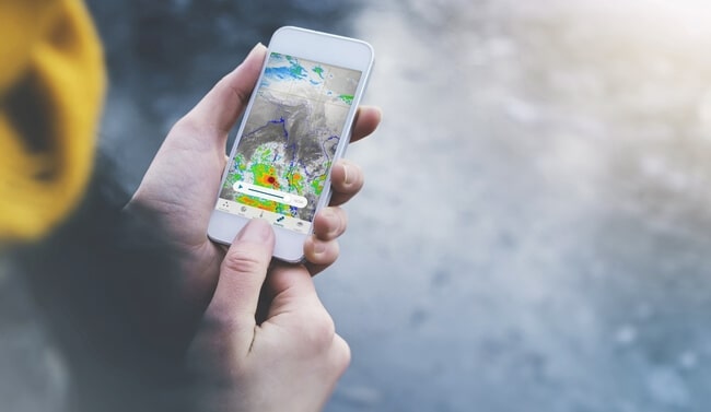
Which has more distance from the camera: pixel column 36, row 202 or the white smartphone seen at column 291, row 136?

the white smartphone seen at column 291, row 136

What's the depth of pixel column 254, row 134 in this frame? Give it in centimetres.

59.1 cm

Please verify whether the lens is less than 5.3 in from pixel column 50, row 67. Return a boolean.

false

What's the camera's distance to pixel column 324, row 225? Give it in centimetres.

56.3 cm

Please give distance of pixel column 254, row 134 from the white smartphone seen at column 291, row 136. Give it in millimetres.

21 mm

